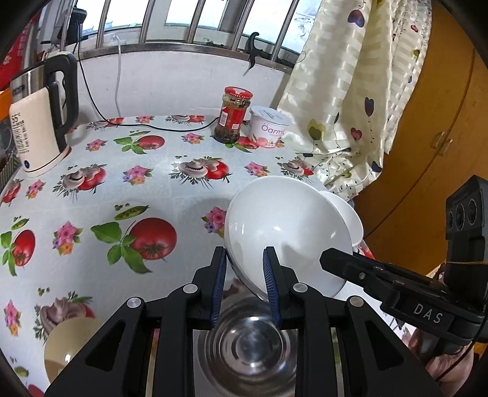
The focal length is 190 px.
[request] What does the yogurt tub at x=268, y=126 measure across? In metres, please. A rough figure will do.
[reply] Approx. 0.09 m
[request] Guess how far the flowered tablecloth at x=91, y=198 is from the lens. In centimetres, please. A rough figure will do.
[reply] Approx. 23 cm
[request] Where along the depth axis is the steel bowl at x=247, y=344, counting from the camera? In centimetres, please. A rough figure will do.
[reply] Approx. 17 cm
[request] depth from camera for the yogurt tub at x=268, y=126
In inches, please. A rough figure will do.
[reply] Approx. 17 in
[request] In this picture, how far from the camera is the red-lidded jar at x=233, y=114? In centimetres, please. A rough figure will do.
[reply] Approx. 39 cm
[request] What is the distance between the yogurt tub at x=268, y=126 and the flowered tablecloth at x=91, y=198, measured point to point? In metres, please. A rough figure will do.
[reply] Approx. 0.41 m
